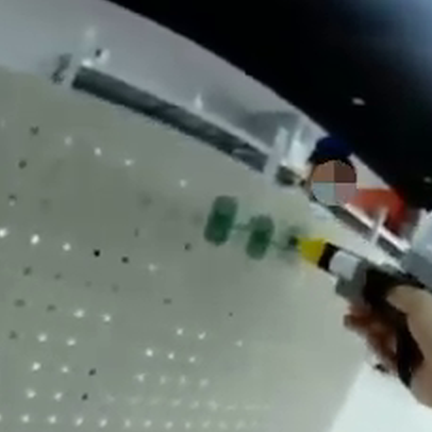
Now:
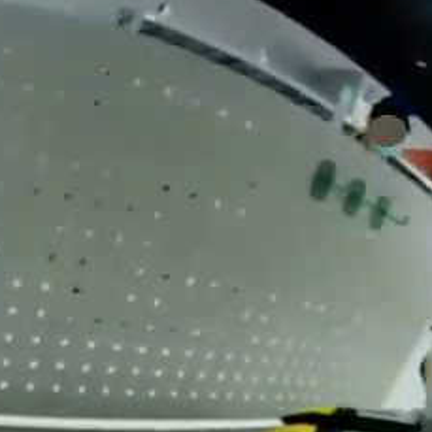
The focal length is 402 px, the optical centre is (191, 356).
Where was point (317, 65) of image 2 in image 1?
[253, 108]
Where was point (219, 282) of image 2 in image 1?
[139, 346]
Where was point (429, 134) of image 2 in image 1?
[368, 173]
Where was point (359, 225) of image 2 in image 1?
[290, 276]
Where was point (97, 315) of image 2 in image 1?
[3, 386]
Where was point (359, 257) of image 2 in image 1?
[286, 306]
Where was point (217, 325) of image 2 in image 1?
[131, 390]
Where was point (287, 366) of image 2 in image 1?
[214, 428]
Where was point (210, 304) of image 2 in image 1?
[121, 369]
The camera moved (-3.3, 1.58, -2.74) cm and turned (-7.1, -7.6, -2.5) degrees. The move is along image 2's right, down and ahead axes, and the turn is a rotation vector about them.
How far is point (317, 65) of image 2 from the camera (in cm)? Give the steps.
In image 1: (253, 108)
Lens distortion: too large to triangulate
Depth by eye ≈ 253.4 cm
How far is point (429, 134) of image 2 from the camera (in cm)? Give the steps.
In image 1: (368, 173)
Lens distortion: too large to triangulate
Depth by eye ≈ 317.4 cm
